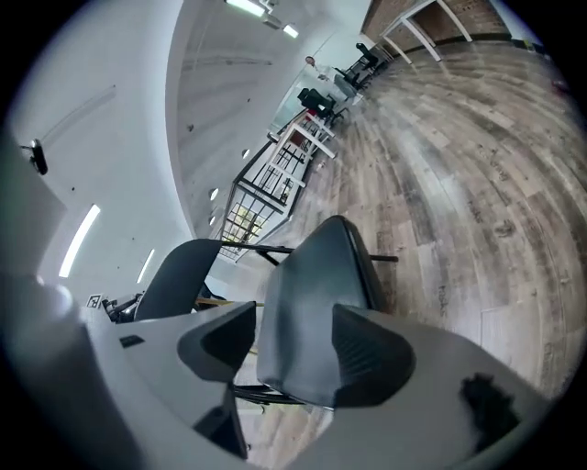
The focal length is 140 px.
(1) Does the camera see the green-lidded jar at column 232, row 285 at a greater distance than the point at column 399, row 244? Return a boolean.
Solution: This photo doesn't show any green-lidded jar.
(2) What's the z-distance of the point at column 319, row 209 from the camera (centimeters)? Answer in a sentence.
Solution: It's roughly 138.3 centimetres from the lens.
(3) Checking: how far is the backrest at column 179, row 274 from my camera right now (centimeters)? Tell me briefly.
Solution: 35.8 centimetres from the camera.
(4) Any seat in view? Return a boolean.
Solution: True
